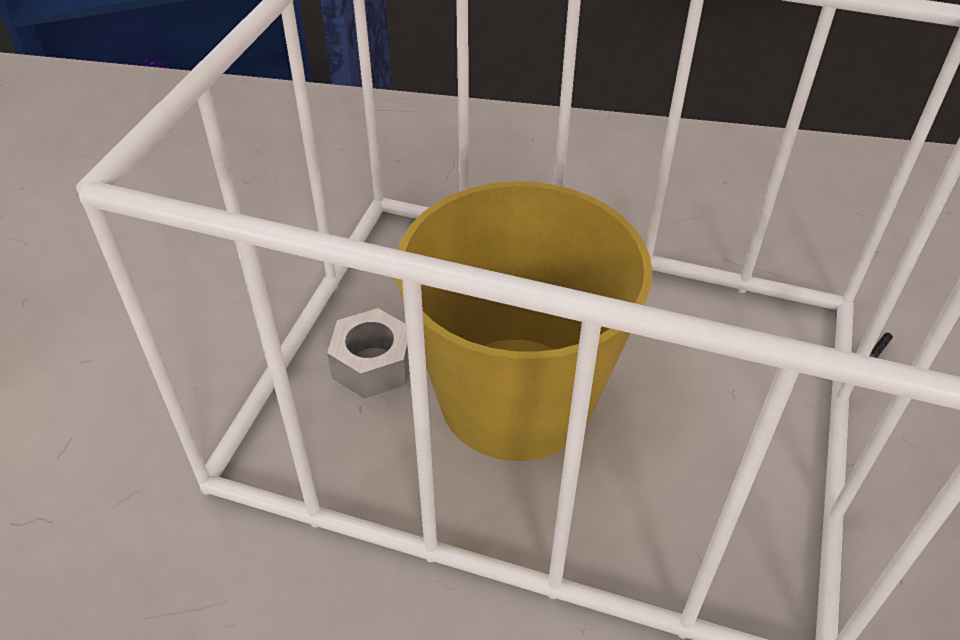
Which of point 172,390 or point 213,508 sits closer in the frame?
point 172,390

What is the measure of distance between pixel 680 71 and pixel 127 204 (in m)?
0.217

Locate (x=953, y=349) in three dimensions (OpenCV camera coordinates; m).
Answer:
(0.210, 0.013, 0.394)

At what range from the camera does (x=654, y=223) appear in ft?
1.327

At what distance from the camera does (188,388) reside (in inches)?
14.83

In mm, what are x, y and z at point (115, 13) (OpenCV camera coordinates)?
(-844, -710, 2056)

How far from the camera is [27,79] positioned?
0.539 m

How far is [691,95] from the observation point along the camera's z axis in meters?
2.168

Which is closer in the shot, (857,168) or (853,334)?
(853,334)

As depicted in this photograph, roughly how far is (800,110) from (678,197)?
124mm

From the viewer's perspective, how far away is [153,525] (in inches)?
13.08

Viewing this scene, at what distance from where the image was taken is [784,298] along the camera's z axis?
16.16 inches

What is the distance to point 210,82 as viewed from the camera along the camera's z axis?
0.274 m

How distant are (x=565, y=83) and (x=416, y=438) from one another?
17.6cm

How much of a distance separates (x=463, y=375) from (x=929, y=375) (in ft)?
0.507

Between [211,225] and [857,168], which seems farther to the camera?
[857,168]

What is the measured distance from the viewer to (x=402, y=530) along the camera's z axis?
33.1 cm
